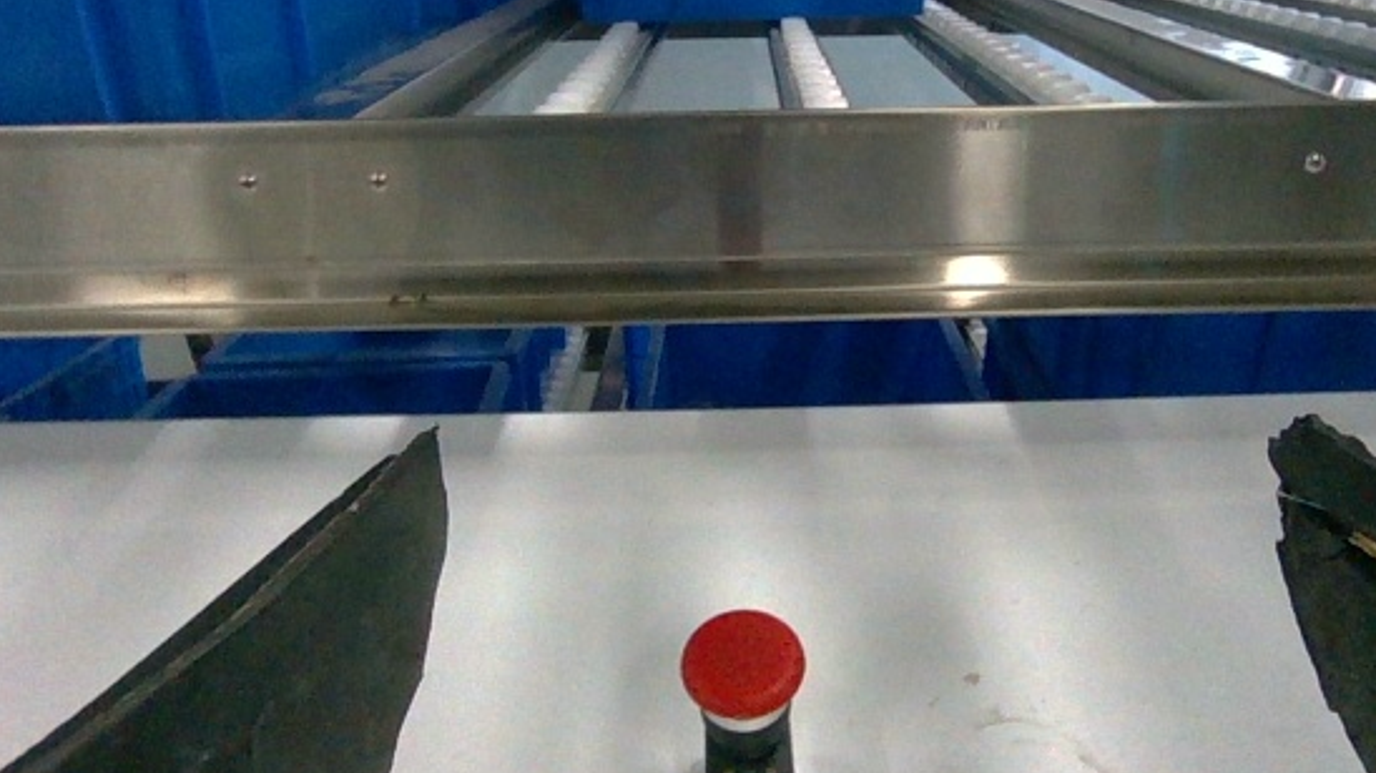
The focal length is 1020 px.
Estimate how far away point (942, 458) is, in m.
0.499
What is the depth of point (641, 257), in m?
0.429
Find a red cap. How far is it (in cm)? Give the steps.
Pixel: (741, 656)
Opposite edges: (681, 665), (804, 665)
Apparent span = 804 - 681 = 123 px
Real span ≈ 3.7 cm
Depth = focal length × real span / apparent span = 1020 × 3.7 / 123 = 30.7 cm
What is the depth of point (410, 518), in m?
0.092
